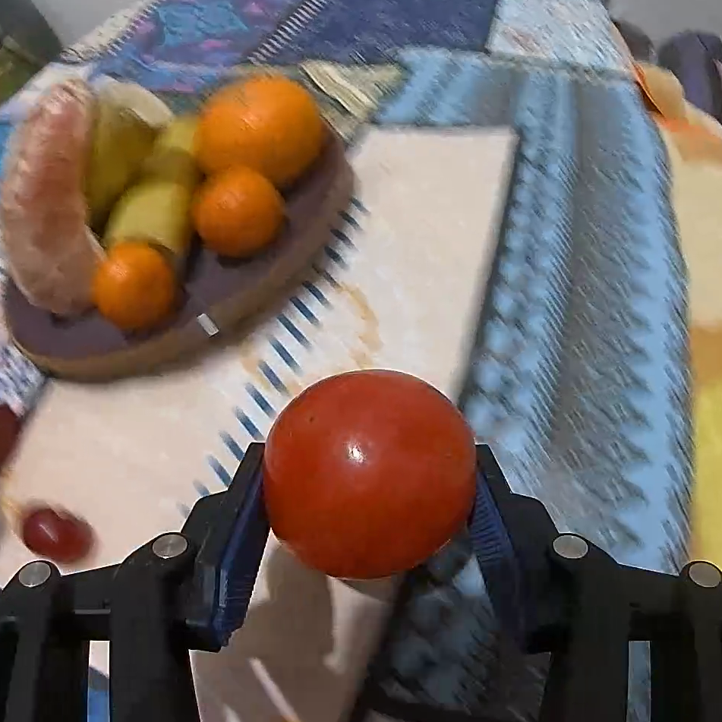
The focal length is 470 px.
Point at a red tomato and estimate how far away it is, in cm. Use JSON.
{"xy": [372, 455], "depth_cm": 9.0}
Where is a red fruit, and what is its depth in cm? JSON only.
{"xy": [56, 534], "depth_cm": 12.2}
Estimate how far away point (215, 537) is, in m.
0.079
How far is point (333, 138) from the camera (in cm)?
21.1
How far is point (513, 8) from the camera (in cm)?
33.6
